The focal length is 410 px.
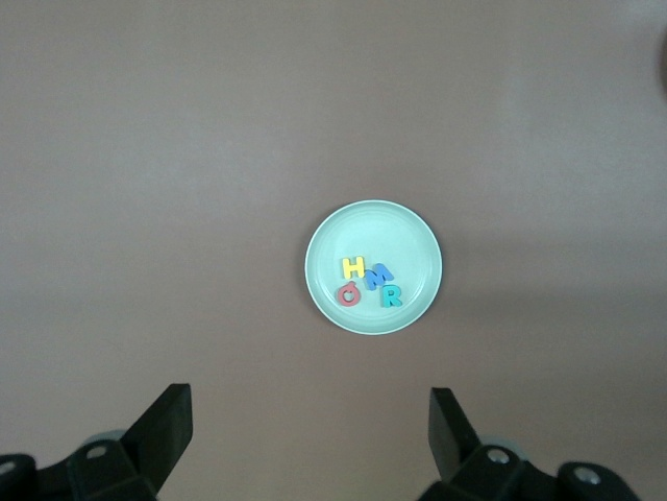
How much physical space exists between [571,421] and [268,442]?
1.608 ft

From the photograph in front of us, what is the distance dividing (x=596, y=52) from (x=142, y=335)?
0.799m

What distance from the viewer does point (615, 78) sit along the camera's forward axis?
574mm

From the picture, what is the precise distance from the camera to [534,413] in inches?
25.24

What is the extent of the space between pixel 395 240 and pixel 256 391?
326 mm

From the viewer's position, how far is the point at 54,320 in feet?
2.088

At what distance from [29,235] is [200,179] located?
0.932ft

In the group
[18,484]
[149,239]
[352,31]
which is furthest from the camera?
[149,239]

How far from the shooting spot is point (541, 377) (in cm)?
63.3

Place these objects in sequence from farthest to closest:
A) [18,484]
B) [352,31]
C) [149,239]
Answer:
[149,239] > [352,31] > [18,484]

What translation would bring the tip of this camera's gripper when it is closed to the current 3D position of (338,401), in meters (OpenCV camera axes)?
(0.013, 0.172, 0.481)

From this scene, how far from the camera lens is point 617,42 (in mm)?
568

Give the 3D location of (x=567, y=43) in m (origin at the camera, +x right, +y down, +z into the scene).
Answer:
(0.328, -0.301, 0.569)

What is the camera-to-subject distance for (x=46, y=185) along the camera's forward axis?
60.8cm

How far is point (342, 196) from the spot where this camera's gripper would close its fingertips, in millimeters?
464

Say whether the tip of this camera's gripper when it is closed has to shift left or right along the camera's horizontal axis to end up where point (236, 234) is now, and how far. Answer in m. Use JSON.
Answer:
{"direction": "left", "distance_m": 0.143}

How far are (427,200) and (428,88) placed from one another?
161mm

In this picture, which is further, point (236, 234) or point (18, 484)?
point (236, 234)

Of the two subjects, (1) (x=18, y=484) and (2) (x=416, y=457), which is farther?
(2) (x=416, y=457)

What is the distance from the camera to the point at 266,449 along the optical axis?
0.659 m

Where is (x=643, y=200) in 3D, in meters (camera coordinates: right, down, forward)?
(0.457, -0.080, 0.596)

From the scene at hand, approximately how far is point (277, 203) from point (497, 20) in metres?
0.408

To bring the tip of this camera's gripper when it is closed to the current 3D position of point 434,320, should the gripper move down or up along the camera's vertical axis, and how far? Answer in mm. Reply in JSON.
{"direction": "down", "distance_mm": 40}

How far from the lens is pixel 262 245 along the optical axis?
61.5 cm

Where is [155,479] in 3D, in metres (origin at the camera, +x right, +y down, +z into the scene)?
(-0.054, 0.067, 0.119)

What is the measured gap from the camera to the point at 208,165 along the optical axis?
60.1 centimetres
